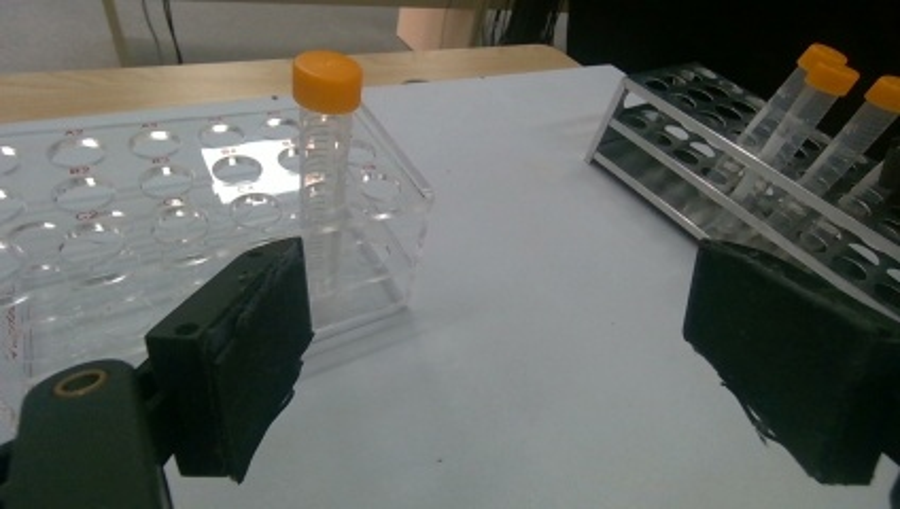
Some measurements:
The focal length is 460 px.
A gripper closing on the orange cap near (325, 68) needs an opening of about 2.0 cm.
